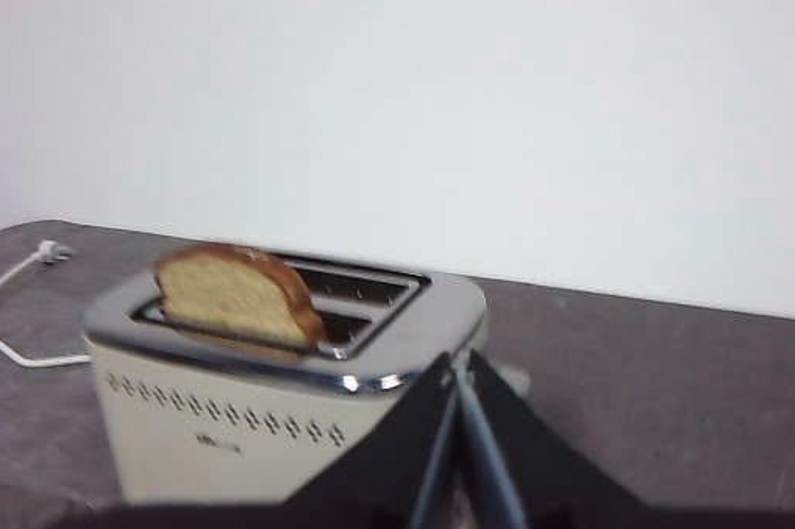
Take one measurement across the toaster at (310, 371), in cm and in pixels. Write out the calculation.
Real span ≈ 23.7 cm
Endpoints: (100, 400), (465, 351)
Span in pixels = √((465 − 100)² + (400 − 351)²) = 368 px
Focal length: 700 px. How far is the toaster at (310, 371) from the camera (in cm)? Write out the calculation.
Depth = focal length × real span / span in pixels = 700 × 23.7 / 368 = 45.1 cm
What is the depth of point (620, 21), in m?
0.749
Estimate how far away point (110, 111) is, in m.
1.017
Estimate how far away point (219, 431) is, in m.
0.415
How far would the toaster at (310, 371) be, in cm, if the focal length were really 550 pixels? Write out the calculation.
Depth = focal length × real span / span in pixels = 550 × 23.7 / 368 = 35.4 cm
